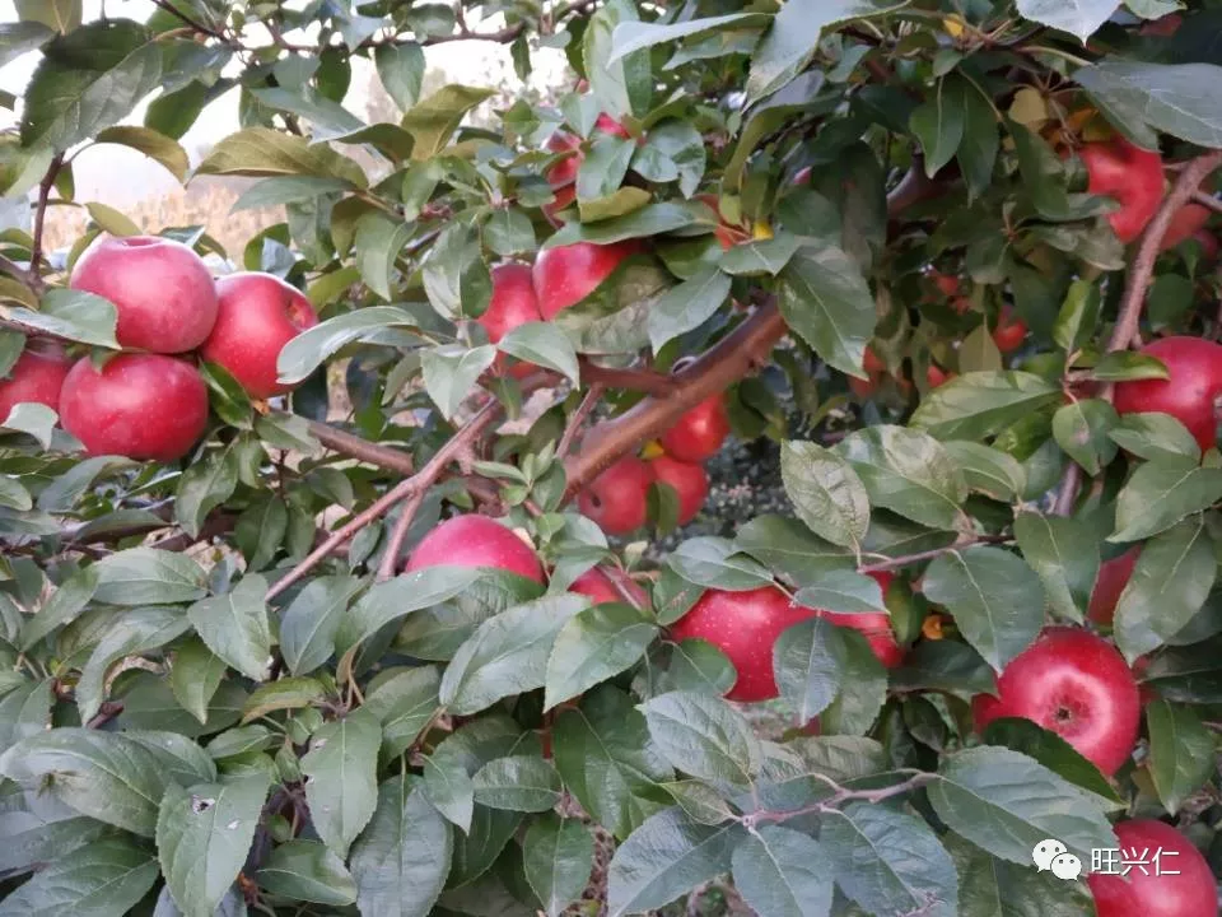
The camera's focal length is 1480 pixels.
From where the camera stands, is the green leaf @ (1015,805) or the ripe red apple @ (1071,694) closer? green leaf
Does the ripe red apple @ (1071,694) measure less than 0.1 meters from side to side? Yes
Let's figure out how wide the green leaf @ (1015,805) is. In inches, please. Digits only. 1.8
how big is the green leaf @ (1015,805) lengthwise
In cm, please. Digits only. 8.3
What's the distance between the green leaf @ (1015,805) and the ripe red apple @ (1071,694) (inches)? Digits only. 6.3
